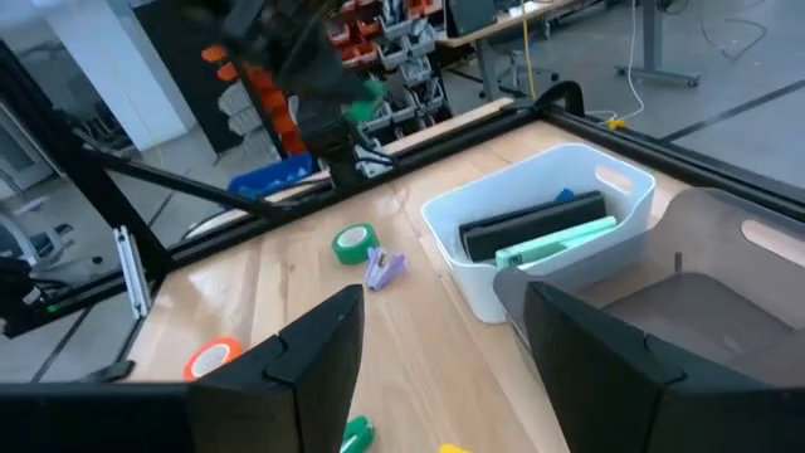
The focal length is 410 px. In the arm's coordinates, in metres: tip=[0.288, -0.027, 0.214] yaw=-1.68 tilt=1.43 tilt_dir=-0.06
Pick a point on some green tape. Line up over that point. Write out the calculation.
Green tape: pixel (354, 240)
Spot straight below the gripper: below the picture
Error right in the picture ≈ -0.142 m
Error up in the picture ≈ 0.381 m
Picture right, in the arm's axes = (cos(yaw), sin(yaw)) = (cos(-1.68), sin(-1.68)) = (-0.109, -0.994)
Picture up, in the arm's axes = (-sin(yaw), cos(yaw)) = (0.994, -0.109)
Move = error right × picture right + error up × picture up = -0.142 × (-0.109, -0.994) + 0.381 × (0.994, -0.109) = (0.394, 0.100) m
Target = tip + move = (0.288, -0.027) + (0.394, 0.100) = (0.682, 0.073) m
Length of the move = √(0.394² + 0.100²) = 0.406 m
Lined up before moving (within 0.02 m)? 0.406 ≥ 0.02, so no
